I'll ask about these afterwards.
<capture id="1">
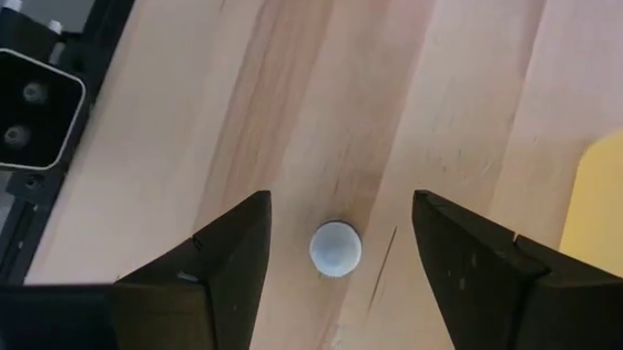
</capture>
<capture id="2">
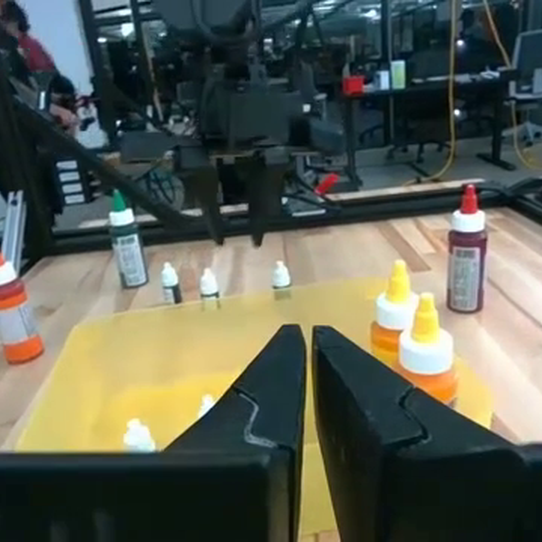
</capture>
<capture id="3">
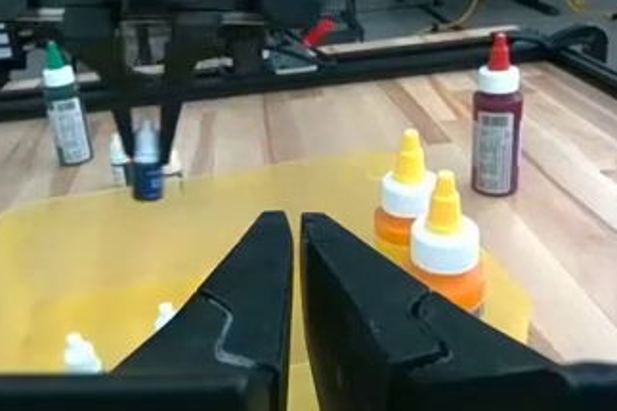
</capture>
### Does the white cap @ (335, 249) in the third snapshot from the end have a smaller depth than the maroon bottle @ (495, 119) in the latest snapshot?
yes

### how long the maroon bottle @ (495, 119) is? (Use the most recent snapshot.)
about 12.0 centimetres

